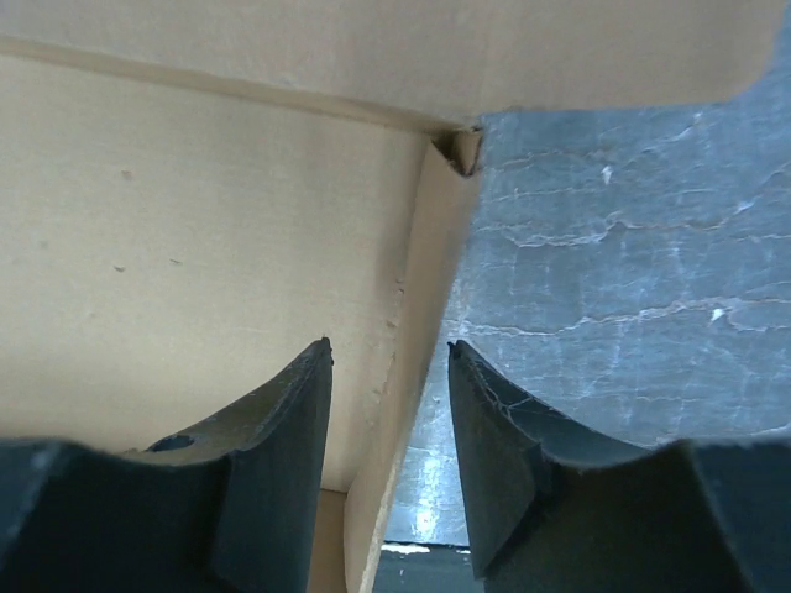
To slide the box seen at (240, 178) away from the centre of the photo, which side of it should I push, right or left? -> right
Pushing it toward the image centre, which direction does the box seen at (240, 178) go: right or left? -> right
